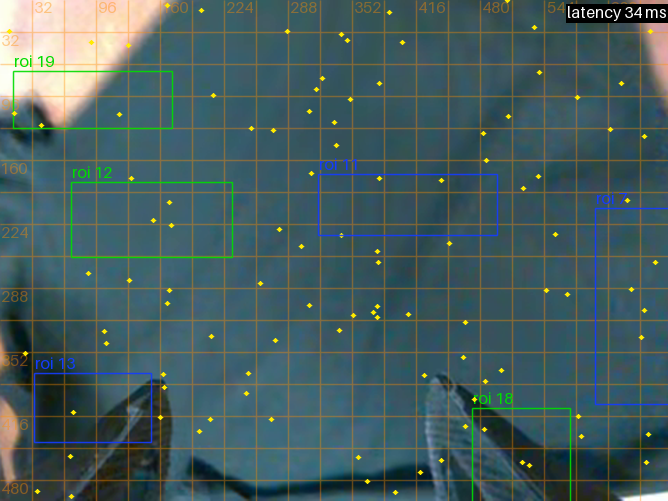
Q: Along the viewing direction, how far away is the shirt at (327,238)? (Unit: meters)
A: 0.303 m
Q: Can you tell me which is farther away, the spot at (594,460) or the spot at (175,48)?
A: the spot at (175,48)
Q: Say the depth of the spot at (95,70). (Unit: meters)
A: 0.353 m
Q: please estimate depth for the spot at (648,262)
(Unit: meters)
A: 0.242 m
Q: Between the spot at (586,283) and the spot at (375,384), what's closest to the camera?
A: the spot at (586,283)
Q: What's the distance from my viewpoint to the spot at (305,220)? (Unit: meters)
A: 0.307 m
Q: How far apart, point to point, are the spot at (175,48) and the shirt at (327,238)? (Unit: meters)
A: 0.181 m
